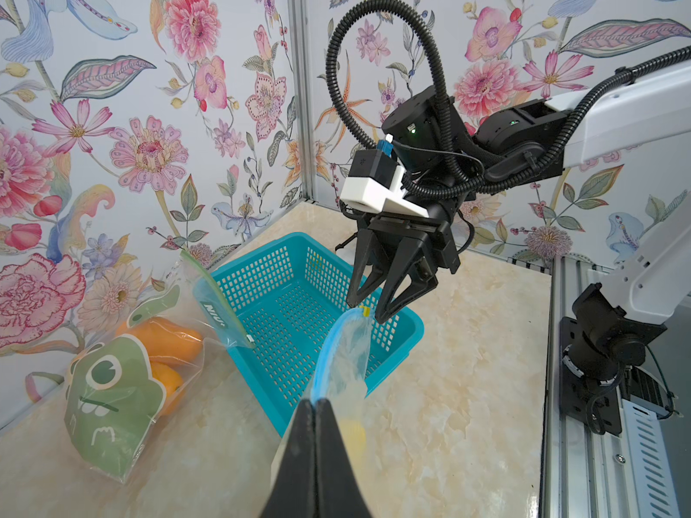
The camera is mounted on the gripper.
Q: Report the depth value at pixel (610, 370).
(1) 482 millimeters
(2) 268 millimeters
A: (1)
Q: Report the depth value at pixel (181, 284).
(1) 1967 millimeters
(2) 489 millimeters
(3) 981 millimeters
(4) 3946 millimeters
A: (2)
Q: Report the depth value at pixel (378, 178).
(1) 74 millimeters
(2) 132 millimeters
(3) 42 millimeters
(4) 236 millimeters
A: (4)
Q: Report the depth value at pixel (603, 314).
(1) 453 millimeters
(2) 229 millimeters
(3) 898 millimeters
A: (1)
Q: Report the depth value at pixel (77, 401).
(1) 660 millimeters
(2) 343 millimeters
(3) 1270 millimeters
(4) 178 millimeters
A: (2)
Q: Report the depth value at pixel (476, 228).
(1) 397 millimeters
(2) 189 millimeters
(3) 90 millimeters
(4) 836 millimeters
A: (4)
